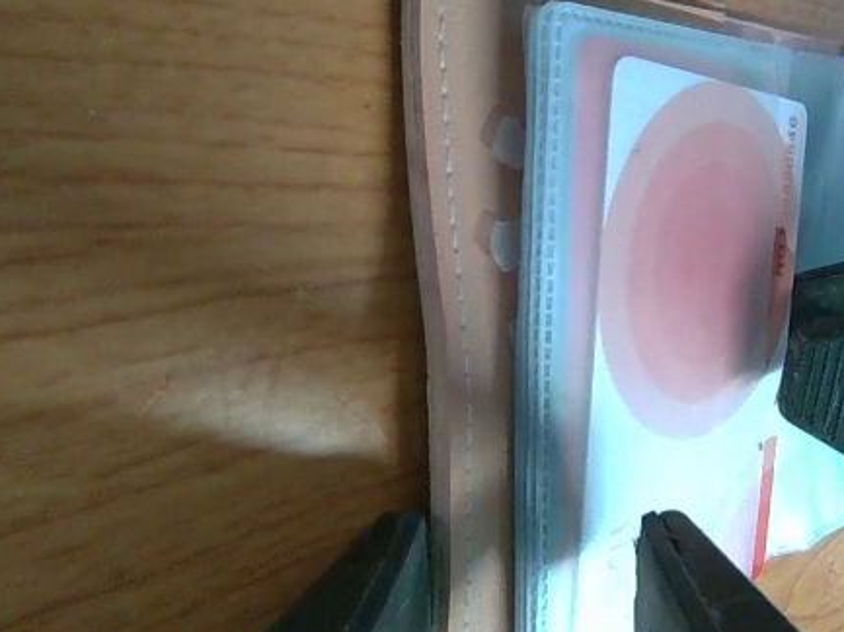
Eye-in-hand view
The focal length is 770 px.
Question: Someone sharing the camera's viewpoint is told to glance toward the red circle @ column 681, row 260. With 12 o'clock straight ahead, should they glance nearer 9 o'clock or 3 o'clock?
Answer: 3 o'clock

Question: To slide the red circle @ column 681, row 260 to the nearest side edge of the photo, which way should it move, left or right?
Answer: right

